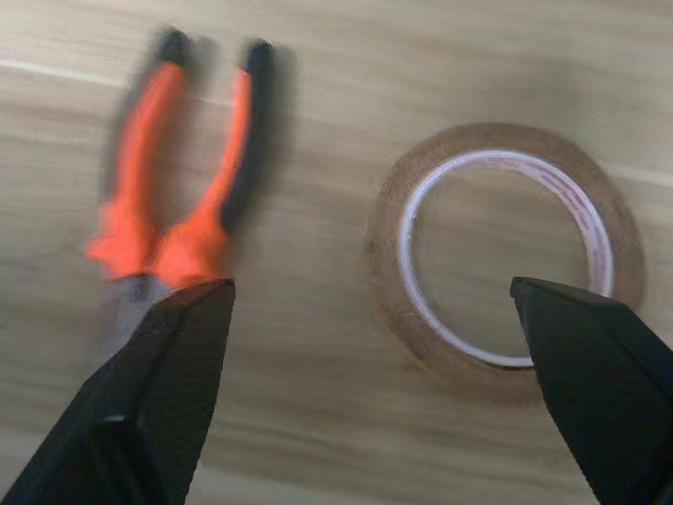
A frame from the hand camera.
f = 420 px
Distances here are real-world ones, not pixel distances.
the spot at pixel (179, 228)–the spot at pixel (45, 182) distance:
5.8 centimetres
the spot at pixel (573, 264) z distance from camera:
15.1 centimetres
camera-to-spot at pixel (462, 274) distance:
14.8 centimetres
